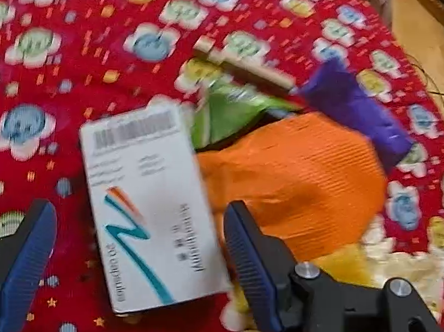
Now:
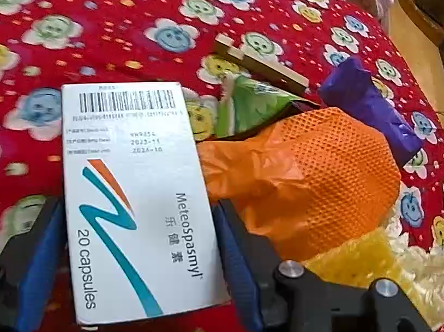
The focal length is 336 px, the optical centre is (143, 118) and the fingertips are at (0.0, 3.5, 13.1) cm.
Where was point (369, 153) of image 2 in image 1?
[351, 160]
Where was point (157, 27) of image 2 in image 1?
[136, 35]
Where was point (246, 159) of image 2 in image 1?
[217, 172]
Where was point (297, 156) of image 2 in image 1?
[270, 167]
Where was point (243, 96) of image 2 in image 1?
[217, 104]
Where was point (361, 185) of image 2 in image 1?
[343, 193]
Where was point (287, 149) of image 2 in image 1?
[261, 160]
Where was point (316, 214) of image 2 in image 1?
[293, 226]
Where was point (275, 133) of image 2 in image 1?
[249, 142]
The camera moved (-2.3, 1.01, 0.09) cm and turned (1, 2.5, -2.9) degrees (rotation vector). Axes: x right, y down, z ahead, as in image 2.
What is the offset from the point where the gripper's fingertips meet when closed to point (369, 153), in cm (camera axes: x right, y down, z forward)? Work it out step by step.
Match in image 1: (351, 160)
Lens distortion: too large to triangulate
Estimated depth: about 14.6 cm
Right of the camera: about 11.7 cm
Down from the camera: about 1.8 cm
Offset = (right, down, depth) - fingertips = (11.7, 1.8, 14.6) - (0.0, 3.5, 13.1) = (11.7, -1.7, 1.5) cm
Between the fingers? no
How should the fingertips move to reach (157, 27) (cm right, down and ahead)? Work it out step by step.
Match in image 1: (136, 35)
Lens distortion: small
Corrected for the turn = (136, 35) rotated by (-1, -2.5, 2.9) degrees = (125, 40)
Disparity in x = 125 - 157 = -32 px
Pixels from centre = 125 - 143 = -18 px
Depth = (focal length * move right - pixels from centre * move ahead) / disparity = (336 * (-2.3) - (-18) * 0.09) / (-32) = (-772.8 - (-1.62)) / (-32) = -771.18 / (-32) = 24.1 cm
Right of the camera: about 1.0 cm
Down from the camera: about -6.8 cm
Offset = (right, down, depth) - fingertips = (1.0, -6.8, 24.1) - (0.0, 3.5, 13.1) = (1.0, -10.3, 11.0) cm
Between the fingers? no
